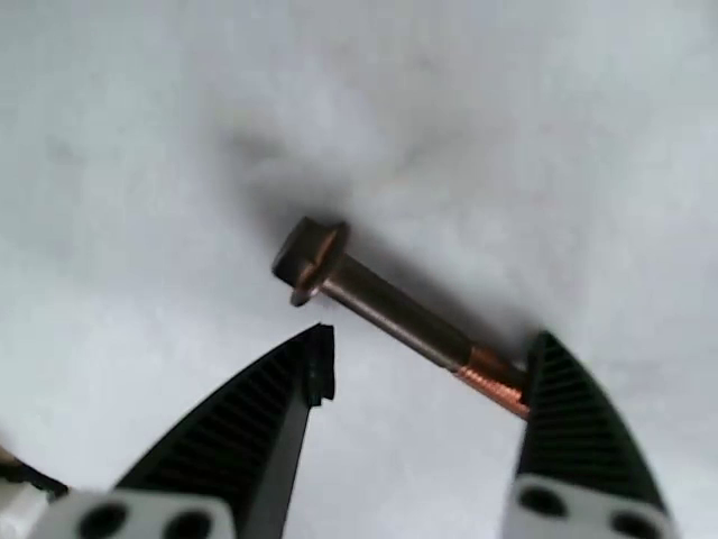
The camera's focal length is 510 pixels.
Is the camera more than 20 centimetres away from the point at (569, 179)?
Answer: No.
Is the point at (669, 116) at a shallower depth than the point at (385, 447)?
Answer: Yes.
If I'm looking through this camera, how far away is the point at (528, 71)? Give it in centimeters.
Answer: 9.6 centimetres.
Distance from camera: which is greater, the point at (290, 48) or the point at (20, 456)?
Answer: The point at (20, 456).
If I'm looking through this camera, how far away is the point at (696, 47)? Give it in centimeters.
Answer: 8.8 centimetres.
